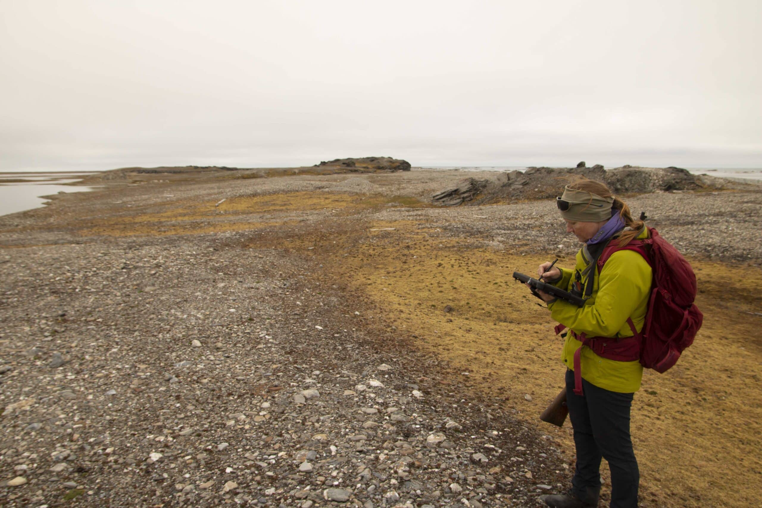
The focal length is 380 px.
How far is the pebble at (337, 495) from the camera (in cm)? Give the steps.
Edge pixels: (323, 492), (349, 497)
True size ≈ 28.6 cm
Apparent size = √((349 - 323)² + (497 - 492)²) = 26 px
Depth = focal length × true size / apparent size = 380 × 28.6 / 26 = 418.0 cm
